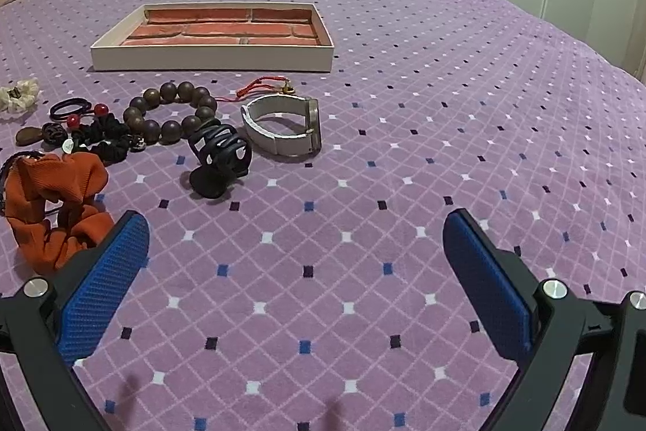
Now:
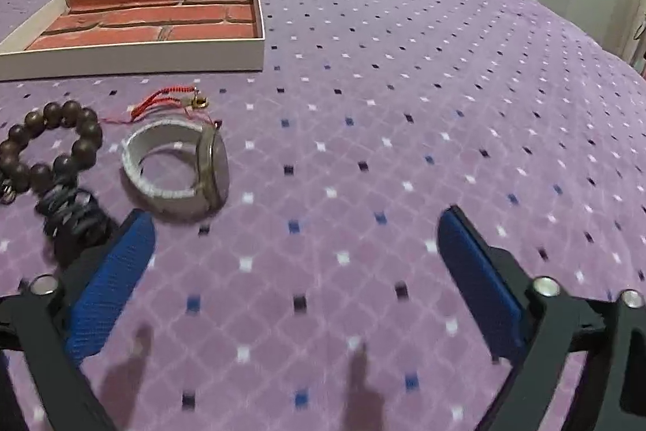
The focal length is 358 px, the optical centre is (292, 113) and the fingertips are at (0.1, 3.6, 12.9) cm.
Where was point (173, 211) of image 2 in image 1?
[285, 154]
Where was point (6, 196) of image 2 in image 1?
[137, 145]
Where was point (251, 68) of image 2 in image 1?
[322, 69]
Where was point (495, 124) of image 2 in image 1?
[509, 112]
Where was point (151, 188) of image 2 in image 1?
[271, 134]
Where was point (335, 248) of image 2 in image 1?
[401, 175]
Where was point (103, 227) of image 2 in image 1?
[245, 152]
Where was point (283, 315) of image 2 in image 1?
[372, 212]
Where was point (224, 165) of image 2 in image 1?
[321, 123]
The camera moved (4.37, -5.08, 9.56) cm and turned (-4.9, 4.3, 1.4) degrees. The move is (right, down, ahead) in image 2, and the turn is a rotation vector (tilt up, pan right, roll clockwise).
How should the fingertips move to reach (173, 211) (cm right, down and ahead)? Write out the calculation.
Same point in image 1: (285, 154)
Lens distortion: too large to triangulate
Depth by eye: about 19.7 cm
Right of the camera: about -7.0 cm
Down from the camera: about 5.8 cm
Offset = (right, down, depth) - fingertips = (-7.0, 5.8, 19.7) - (0.1, 3.6, 12.9) = (-7.1, 2.2, 6.8) cm
Would the fingertips close on that exact spot? no
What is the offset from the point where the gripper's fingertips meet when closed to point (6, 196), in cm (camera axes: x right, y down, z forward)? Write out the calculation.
Same point in image 1: (137, 145)
Lens distortion: too large to triangulate
Depth by eye: about 18.1 cm
Right of the camera: about -19.5 cm
Down from the camera: about 5.7 cm
Offset = (right, down, depth) - fingertips = (-19.5, 5.7, 18.1) - (0.1, 3.6, 12.9) = (-19.6, 2.1, 5.2) cm
Would the fingertips close on that exact spot? no
